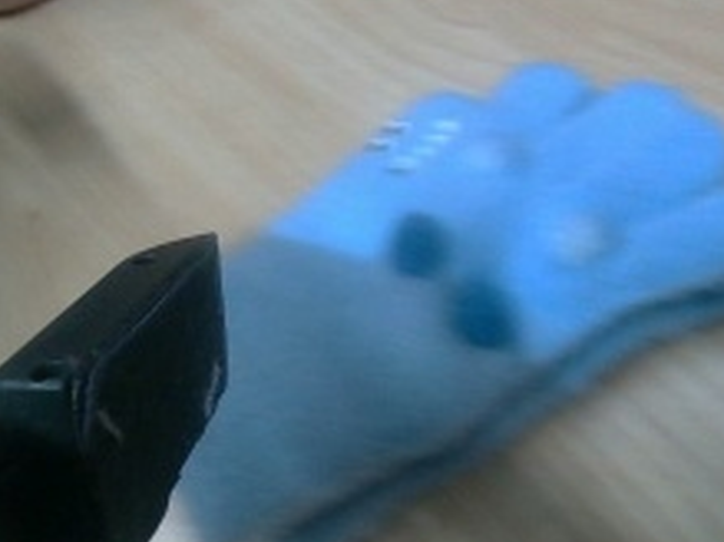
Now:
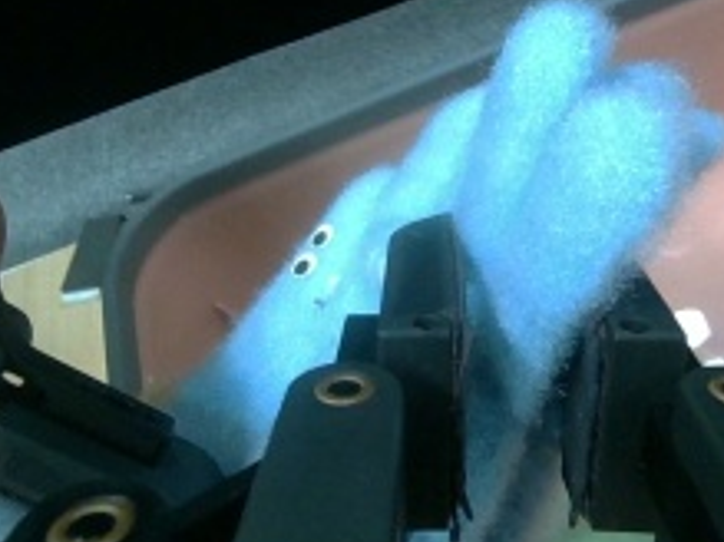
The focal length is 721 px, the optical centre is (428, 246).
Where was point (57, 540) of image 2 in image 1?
on the gripper
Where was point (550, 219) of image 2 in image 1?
moved
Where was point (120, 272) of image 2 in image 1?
moved
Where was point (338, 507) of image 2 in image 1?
on the gripper
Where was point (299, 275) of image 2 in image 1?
moved
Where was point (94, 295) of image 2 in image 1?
out of view
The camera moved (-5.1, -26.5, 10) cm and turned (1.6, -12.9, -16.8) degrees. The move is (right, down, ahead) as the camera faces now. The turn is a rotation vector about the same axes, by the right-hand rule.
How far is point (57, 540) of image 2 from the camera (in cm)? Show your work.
Match in image 1: it moves with the camera, so can't triangulate
Depth ≈ 5.5 cm
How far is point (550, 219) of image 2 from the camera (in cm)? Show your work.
Match in image 1: it moved, so can't triangulate
Depth ≈ 8.2 cm
